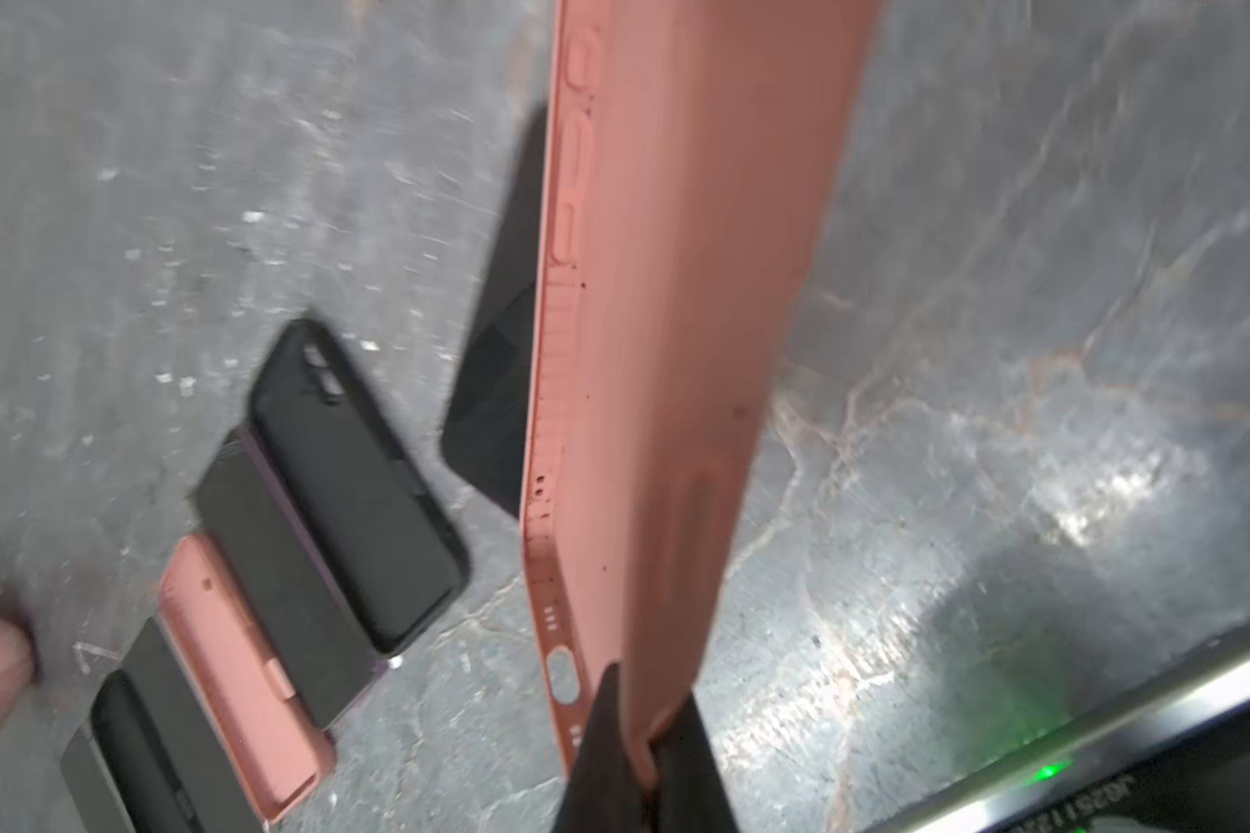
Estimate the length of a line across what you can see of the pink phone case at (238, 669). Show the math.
Physical size: about 15.4 cm
Edge pixels: (177, 547), (303, 798)
Size in the image = sqrt((303 - 177)^2 + (798 - 547)^2) = 281 px
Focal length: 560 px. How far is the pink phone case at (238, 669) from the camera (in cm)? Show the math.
Distance from the camera = focal length * physical size / size in the image = 560 * 15.4 / 281 = 30.7 cm
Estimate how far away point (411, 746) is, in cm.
26.9
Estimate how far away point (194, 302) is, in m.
0.316
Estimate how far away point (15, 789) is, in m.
0.462
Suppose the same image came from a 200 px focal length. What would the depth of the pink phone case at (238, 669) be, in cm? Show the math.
Distance from the camera = focal length * physical size / size in the image = 200 * 15.4 / 281 = 11.0 cm
